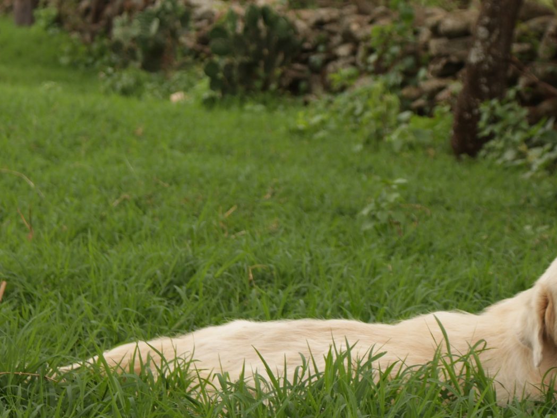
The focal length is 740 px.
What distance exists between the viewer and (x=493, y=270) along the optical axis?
3.91 metres

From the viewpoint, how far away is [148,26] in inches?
536

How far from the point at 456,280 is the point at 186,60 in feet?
36.3

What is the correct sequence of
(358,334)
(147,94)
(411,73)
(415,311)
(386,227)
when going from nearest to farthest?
(358,334)
(415,311)
(386,227)
(411,73)
(147,94)

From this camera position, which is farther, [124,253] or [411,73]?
[411,73]

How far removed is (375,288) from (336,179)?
252 cm

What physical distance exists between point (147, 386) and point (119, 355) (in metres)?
0.40

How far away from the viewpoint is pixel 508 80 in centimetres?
825

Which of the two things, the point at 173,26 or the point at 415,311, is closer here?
the point at 415,311

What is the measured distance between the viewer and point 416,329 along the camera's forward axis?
2.88 meters

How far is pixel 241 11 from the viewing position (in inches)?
556

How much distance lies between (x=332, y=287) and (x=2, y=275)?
1626mm

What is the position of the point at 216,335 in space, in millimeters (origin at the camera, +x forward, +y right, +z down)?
(2873, -237, 490)

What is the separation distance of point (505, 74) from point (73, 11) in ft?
45.5

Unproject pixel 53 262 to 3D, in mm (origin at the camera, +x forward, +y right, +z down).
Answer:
(3868, -1156, 273)

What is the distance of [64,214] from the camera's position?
4866 millimetres

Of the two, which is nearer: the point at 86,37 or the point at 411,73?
the point at 411,73

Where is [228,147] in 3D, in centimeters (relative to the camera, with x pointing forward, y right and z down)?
(756, -51, -62)

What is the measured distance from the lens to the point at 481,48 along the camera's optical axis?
723 centimetres

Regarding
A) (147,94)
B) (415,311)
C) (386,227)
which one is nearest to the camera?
(415,311)

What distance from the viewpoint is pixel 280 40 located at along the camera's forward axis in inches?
449

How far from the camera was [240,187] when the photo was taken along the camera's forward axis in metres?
5.75

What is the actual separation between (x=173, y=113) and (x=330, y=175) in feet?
12.1
